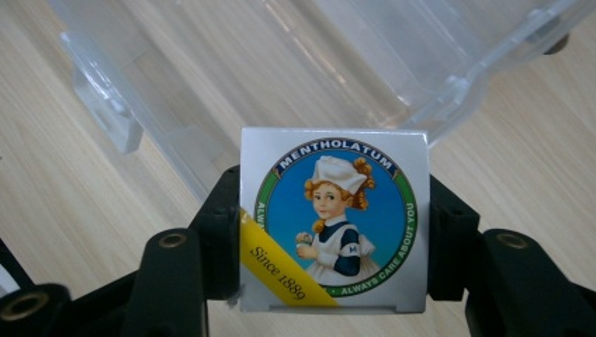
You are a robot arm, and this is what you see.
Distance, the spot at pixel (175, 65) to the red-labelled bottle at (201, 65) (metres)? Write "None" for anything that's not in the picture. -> None
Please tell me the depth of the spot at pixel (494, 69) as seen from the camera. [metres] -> roughly 0.297 m
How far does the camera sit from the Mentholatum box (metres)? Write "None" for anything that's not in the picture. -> roughly 0.077 m
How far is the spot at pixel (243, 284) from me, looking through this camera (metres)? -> roughly 0.078 m
